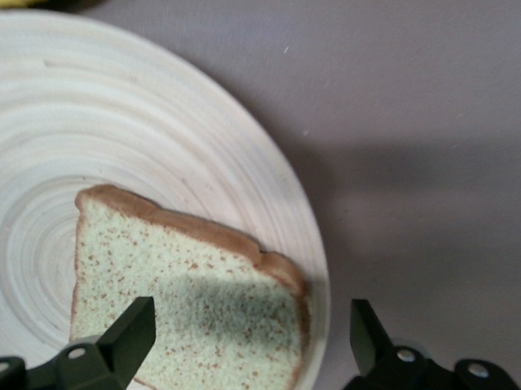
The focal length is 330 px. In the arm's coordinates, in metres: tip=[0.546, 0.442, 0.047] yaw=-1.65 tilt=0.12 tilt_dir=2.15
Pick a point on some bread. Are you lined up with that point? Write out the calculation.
Bread: at (232, 300)
Spot straight below the gripper: (257, 300)
Offset right in the image ≈ -0.013 m
Offset up in the image ≈ -0.002 m
Image right, in the arm's axes = (cos(yaw), sin(yaw)) = (cos(-1.65), sin(-1.65)) = (-0.079, -0.997)
Image up, in the arm's axes = (-sin(yaw), cos(yaw)) = (0.997, -0.079)
Move = offset right · image right + offset up · image up = -0.013 · (-0.079, -0.997) + (-0.002) · (0.997, -0.079) = (-0.001, 0.013) m
New position = tip + move = (0.546, 0.442) + (-0.001, 0.013) = (0.545, 0.455) m
Length of the move = √((-0.001)² + 0.013²) = 0.013 m
Lined up (within 0.02 m)? 0.013 < 0.02, so yes
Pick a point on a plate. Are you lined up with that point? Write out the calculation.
Plate: at (101, 106)
Spot straight below the gripper: (257, 300)
Offset right in the image ≈ -0.083 m
Offset up in the image ≈ 0.099 m
Image right, in the arm's axes = (cos(yaw), sin(yaw)) = (cos(-1.65), sin(-1.65)) = (-0.079, -0.997)
Image up, in the arm's axes = (-sin(yaw), cos(yaw)) = (0.997, -0.079)
Move = offset right · image right + offset up · image up = -0.083 · (-0.079, -0.997) + 0.099 · (0.997, -0.079) = (0.105, 0.075) m
New position = tip + move = (0.546, 0.442) + (0.105, 0.075) = (0.651, 0.517) m
Length of the move = √(0.105² + 0.075²) = 0.129 m
Lined up (within 0.02 m)? 0.129 ≥ 0.02, so no
